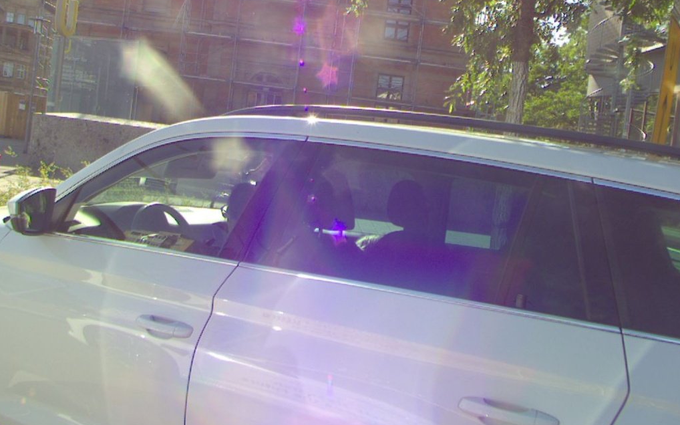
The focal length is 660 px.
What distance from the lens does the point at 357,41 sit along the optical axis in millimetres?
31616

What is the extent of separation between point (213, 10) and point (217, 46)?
2086 millimetres

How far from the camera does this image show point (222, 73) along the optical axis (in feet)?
105

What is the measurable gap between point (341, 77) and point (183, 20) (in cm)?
846

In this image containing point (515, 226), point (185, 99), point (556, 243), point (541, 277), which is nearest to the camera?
point (556, 243)

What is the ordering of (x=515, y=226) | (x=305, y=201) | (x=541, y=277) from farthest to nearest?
(x=541, y=277) → (x=305, y=201) → (x=515, y=226)

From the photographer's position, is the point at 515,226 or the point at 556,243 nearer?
the point at 556,243

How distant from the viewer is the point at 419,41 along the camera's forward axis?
32.6 meters

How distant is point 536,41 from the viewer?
15.9 ft

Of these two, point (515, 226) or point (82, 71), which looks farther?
point (82, 71)

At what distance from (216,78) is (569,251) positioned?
99.8ft

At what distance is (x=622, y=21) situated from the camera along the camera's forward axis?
4911mm

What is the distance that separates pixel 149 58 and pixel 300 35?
8.53 m

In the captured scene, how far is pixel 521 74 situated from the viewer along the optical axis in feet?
15.6

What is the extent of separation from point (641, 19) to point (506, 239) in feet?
10.3

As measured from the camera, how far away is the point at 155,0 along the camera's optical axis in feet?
107

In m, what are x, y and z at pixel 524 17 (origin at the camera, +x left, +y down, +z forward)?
(-1.33, -1.36, 4.76)

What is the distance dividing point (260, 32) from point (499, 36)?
2825 cm

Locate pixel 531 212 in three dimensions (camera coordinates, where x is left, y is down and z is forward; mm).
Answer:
(-531, -3, 1871)

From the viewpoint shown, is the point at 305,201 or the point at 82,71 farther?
the point at 82,71

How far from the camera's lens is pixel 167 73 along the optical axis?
104 feet

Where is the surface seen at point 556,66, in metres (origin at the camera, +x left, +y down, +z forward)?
(-1.78, -1.16, 5.46)

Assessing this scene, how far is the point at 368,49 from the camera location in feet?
108
